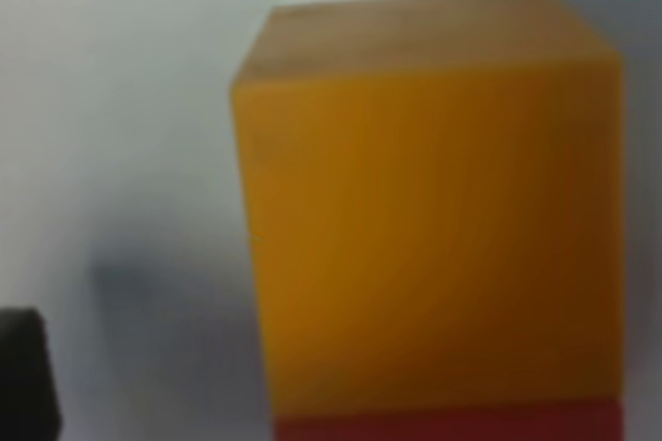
1. From the camera's perspective, does the red block at (562, 430) sit right or left of the hand?
right
2. Pick the red block at (562, 430) as your reference: is the orange block at (430, 139) to the left or to the right in the frame?
left
3. Which vertical direction, in this photo, should the gripper move to close the distance between itself and the orange block at (430, 139)?
up
4. In image coordinates, must the orange block at (430, 139) move up or down to reach the red block at (562, 430)?
down
